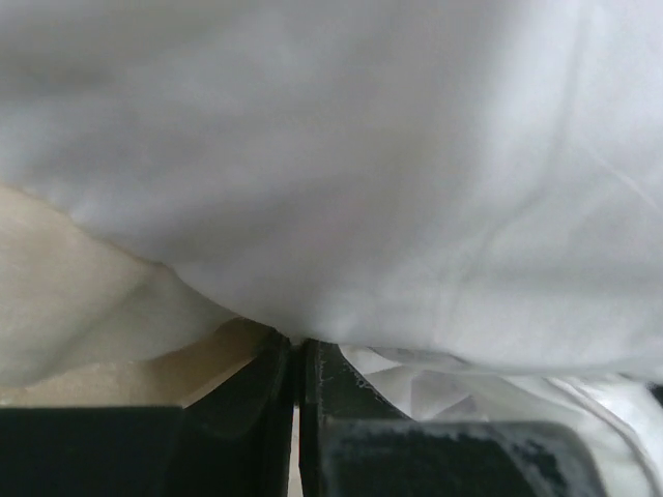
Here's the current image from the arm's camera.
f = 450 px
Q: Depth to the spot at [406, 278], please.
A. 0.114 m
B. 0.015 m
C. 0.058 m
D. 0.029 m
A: A
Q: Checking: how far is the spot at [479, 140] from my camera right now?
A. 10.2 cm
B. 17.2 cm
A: A
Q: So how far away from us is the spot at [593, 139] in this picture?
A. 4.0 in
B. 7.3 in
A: A
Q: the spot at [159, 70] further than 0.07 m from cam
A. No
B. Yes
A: B
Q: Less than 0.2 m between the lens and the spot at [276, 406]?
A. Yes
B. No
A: A
